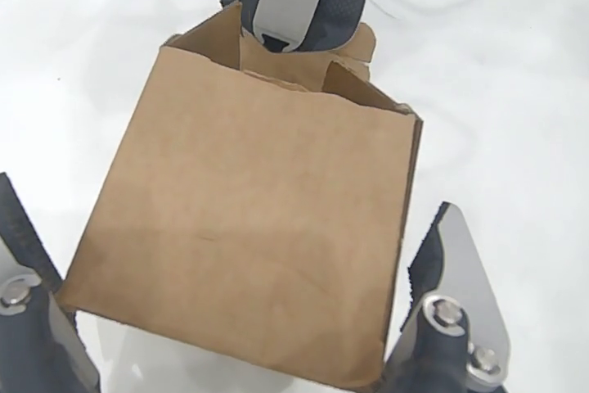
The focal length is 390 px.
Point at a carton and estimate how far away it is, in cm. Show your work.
Position in the image: (263, 156)
Endpoints: (122, 139), (405, 223)
Size in the image = √((405 - 122)² + (223 - 139)²) = 295 px
Real size ≈ 7.9 cm
Depth = focal length · real size / size in the image = 390 · 7.9 / 295 = 10.4 cm
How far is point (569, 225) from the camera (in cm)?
19.2
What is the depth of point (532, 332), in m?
0.17
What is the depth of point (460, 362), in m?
0.07
